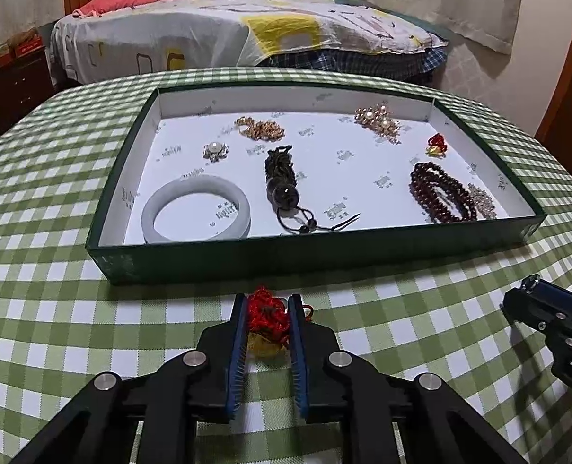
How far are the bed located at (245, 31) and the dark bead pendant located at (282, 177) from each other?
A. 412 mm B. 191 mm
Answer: A
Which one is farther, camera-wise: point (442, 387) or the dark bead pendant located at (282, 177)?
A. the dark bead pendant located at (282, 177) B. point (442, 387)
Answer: A
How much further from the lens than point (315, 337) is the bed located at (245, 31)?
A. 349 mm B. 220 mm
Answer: A
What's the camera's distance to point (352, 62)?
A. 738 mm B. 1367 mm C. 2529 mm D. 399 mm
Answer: A
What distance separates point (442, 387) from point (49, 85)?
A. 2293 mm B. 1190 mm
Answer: A
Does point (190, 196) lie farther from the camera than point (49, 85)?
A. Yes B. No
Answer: B
